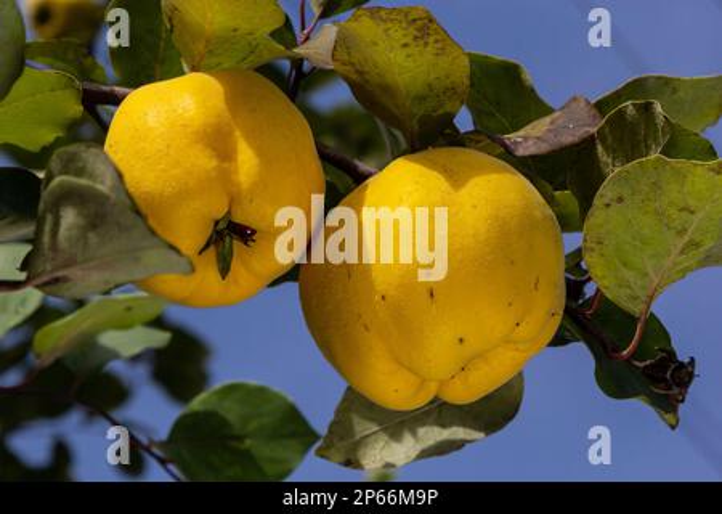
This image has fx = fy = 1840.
> Compared to 18 cm, is the yellow quince fruit seen at (451,309) wider? Reply YES or NO.
NO.
> To grasp the twig seen at (135,440), what opening width is needed?
0.4 cm, roughly.
> How far apart are the green leaf seen at (413,429) and the yellow quince fruit seen at (451,309) in real space, point to point?
About 12.5 cm apart.
> Before I go further, how long is the green leaf seen at (413,429)?
close to 7.7 cm
